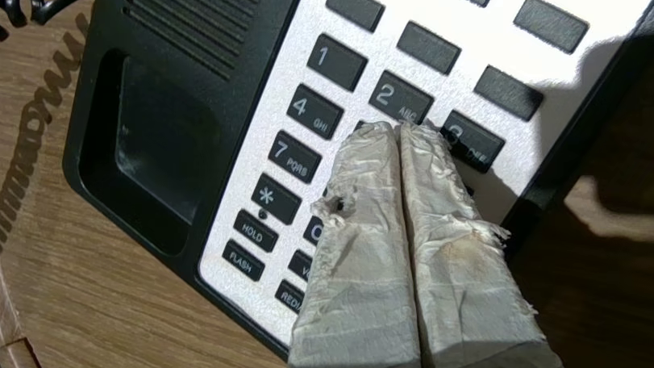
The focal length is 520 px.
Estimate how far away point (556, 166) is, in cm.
11.8
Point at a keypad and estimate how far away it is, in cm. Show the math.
Location: (400, 98)
Endpoints: (376, 86), (425, 114)
Size in the image = √((425 - 376)² + (114 - 86)²) = 56 px
Real size ≈ 1.4 cm
Distance = focal length · real size / size in the image = 520 · 1.4 / 56 = 13.0 cm
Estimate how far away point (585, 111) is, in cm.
11.3
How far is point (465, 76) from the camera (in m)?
0.121
